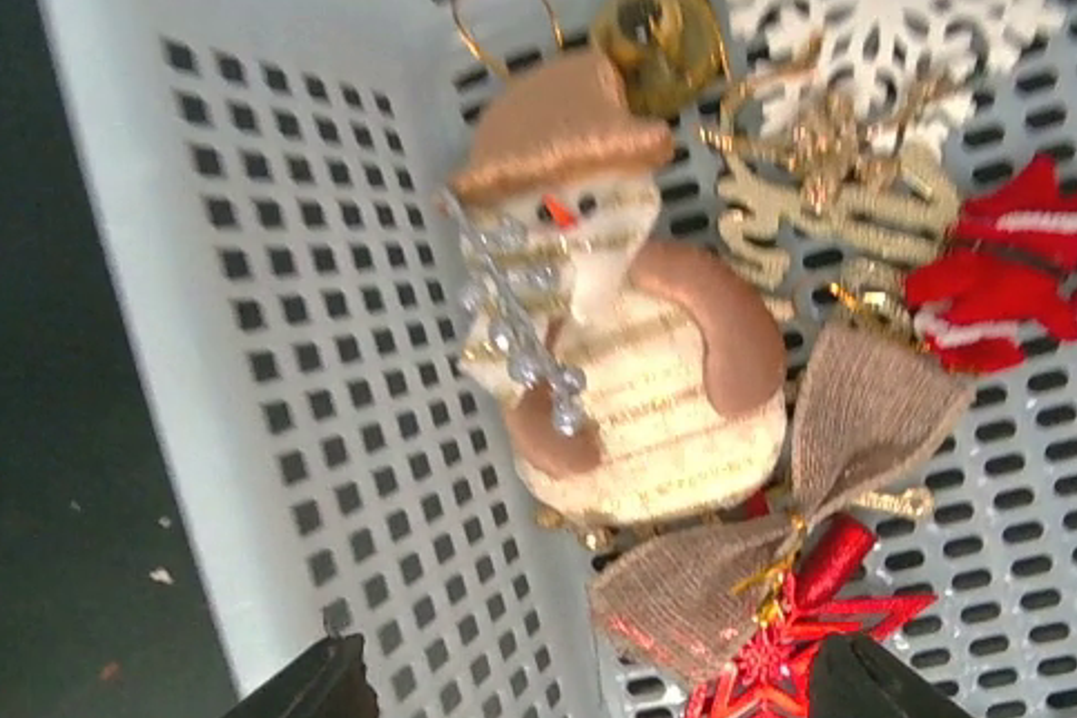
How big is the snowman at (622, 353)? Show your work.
Physical size: about 12.1 cm
Edge pixels: (489, 109), (708, 510)
Apparent size = sqrt((708 - 489)^2 + (510 - 109)^2) = 457 px
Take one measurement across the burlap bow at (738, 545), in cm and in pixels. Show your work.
Physical size: about 10.6 cm
Edge pixels: (636, 658), (913, 352)
Apparent size = sqrt((913 - 636)^2 + (658 - 352)^2) = 413 px
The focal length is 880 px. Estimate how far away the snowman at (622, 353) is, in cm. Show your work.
Depth = focal length * physical size / apparent size = 880 * 12.1 / 457 = 23.3 cm
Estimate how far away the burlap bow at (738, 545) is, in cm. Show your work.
Depth = focal length * physical size / apparent size = 880 * 10.6 / 413 = 22.6 cm
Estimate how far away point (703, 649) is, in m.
0.23
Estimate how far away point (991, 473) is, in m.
0.23
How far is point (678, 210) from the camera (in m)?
0.24
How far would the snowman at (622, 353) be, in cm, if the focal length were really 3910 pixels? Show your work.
Depth = focal length * physical size / apparent size = 3910 * 12.1 / 457 = 103.5 cm
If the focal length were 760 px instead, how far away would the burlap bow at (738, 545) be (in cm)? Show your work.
Depth = focal length * physical size / apparent size = 760 * 10.6 / 413 = 19.5 cm
